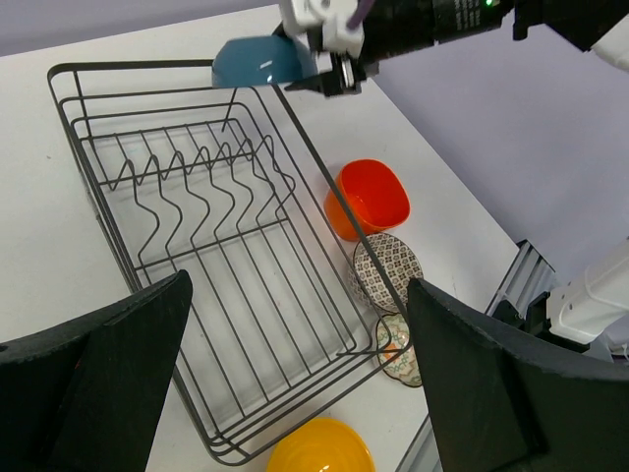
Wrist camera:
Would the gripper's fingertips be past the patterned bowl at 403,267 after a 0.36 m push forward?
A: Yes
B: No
A
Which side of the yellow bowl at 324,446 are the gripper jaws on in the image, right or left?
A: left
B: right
A
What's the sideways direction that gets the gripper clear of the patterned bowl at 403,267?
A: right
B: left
B
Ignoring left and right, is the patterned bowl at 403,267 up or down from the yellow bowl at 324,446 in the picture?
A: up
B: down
A
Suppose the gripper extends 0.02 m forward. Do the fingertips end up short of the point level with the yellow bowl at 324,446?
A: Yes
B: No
B
